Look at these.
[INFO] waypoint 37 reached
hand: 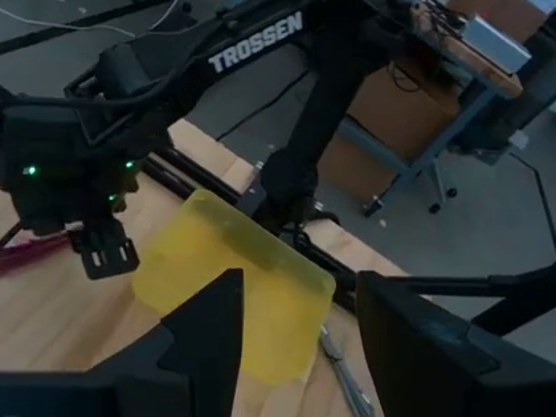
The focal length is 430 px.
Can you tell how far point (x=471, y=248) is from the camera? 2.89 m.
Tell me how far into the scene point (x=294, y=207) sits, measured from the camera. 0.66 m.
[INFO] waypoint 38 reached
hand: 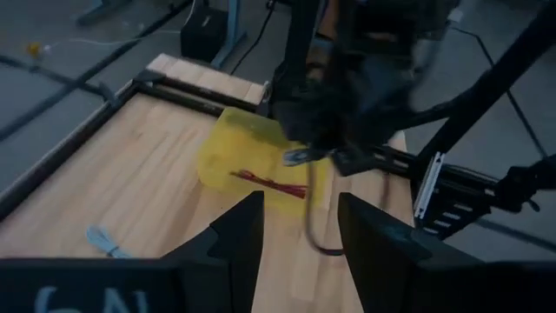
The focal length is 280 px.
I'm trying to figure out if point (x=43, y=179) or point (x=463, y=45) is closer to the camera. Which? Point (x=43, y=179).
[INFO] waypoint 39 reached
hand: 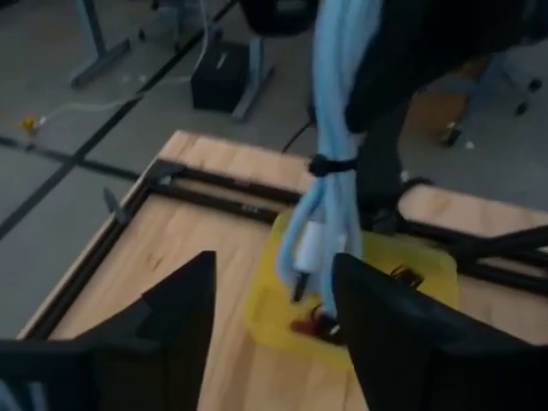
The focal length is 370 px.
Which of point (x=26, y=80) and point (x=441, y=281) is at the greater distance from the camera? Point (x=26, y=80).
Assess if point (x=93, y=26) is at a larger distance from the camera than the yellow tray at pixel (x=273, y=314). Yes.
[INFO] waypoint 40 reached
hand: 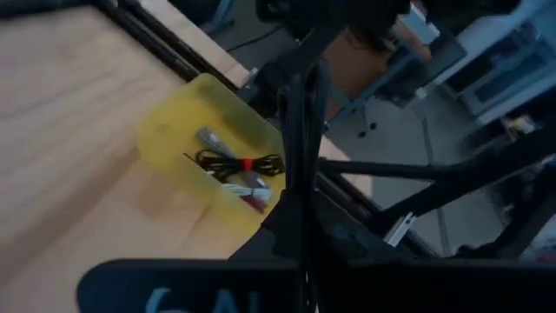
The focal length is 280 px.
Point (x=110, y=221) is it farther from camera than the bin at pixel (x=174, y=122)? No.
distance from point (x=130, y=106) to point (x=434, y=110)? 5.82 m.
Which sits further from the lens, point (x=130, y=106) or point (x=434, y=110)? Point (x=434, y=110).
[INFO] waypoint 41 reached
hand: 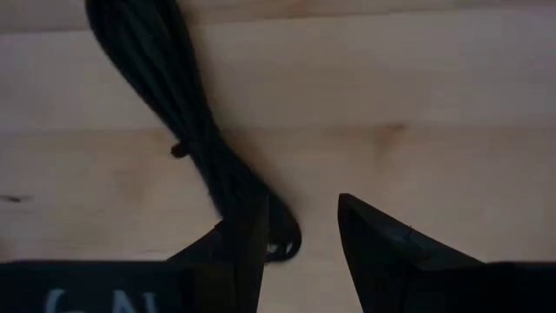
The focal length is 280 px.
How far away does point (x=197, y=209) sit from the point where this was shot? 0.18 m.
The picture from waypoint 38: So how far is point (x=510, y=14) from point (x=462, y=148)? 4.58 m.
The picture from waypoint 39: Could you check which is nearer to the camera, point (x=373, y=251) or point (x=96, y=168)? Point (x=373, y=251).
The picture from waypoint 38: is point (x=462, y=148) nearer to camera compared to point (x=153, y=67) No.
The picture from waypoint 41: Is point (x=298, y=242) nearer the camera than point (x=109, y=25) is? No.
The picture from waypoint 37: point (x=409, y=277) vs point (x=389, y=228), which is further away Point (x=389, y=228).
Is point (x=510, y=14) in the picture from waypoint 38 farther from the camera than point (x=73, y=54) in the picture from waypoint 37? Yes.
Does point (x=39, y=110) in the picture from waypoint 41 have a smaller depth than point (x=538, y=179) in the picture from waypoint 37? Yes.
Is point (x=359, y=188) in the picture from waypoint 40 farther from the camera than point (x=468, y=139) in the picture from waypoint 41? Yes.
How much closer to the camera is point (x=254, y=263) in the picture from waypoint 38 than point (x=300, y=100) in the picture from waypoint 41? 0.05 m.
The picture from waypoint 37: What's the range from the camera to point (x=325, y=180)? 2.53 m.
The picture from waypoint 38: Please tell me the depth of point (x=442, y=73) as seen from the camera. 3.11 m.
